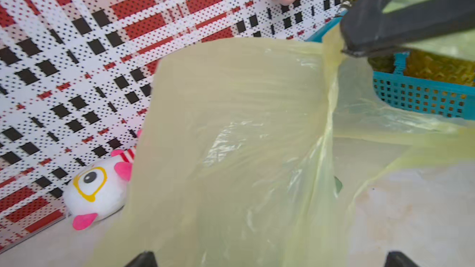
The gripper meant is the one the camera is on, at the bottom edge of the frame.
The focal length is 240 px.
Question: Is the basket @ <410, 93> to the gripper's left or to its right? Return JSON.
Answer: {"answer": "right"}

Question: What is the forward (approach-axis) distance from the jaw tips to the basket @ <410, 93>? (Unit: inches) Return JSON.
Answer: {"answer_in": 11.2}

